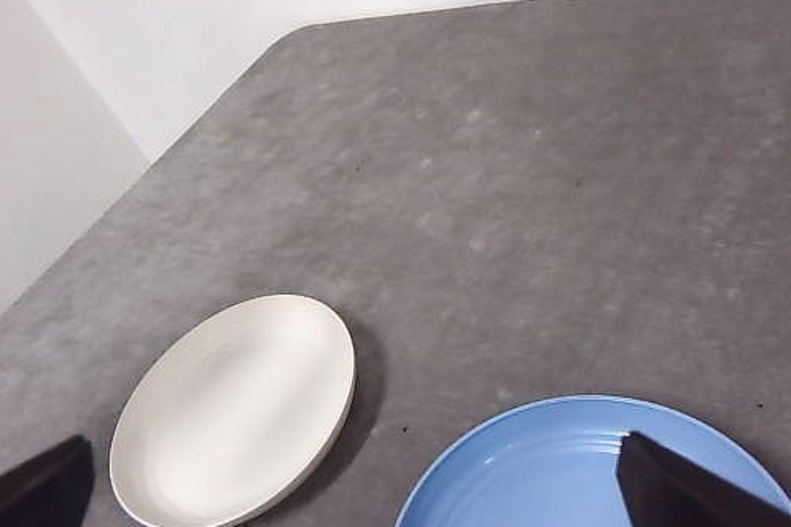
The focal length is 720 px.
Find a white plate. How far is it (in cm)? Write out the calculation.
Location: (234, 411)
Endpoints: (132, 519), (336, 314)
Span in the image = √((336 - 132)² + (519 - 314)²) = 289 px
True span ≈ 19.9 cm
Distance = focal length · true span / span in the image = 720 · 19.9 / 289 = 49.6 cm
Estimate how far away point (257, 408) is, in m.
0.533
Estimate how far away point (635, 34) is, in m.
0.662
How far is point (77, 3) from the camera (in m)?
1.173
